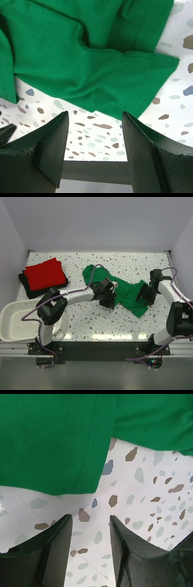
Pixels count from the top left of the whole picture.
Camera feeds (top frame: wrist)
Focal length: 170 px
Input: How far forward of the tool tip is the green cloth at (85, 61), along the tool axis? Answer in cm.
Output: Approx. 4.4 centimeters.
